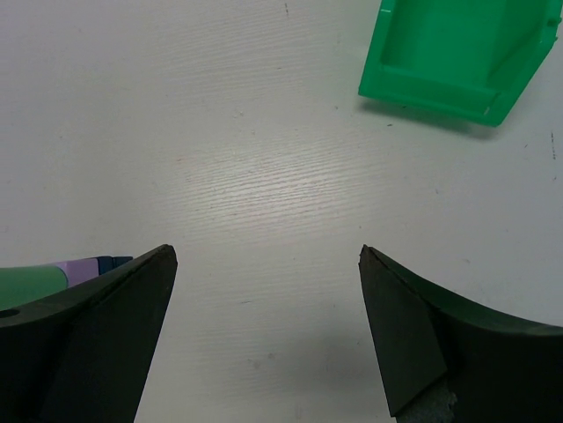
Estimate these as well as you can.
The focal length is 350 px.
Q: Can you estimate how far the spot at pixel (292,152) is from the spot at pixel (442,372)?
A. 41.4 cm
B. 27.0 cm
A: B.
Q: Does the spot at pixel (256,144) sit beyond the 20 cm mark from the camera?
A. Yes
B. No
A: A.
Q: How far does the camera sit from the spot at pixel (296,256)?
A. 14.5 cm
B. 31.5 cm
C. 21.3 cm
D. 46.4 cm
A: B.
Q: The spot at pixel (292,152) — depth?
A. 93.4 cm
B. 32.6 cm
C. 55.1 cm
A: B.
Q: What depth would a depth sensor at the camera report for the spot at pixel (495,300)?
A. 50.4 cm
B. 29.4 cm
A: B.
